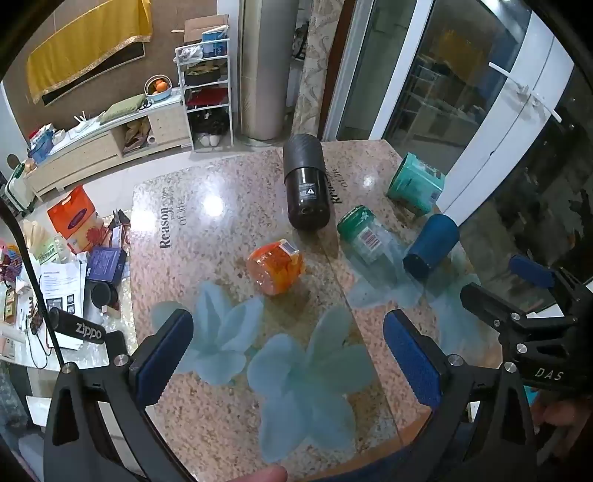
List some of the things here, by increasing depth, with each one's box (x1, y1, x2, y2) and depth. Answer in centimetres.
- orange plastic package: [246, 239, 304, 296]; 27.9 cm
- green tin can: [337, 205, 384, 264]; 33.0 cm
- black bottle: [283, 134, 331, 231]; 33.2 cm
- dark blue cup: [403, 214, 459, 281]; 33.5 cm
- dark blue box: [86, 247, 127, 287]; 54.8 cm

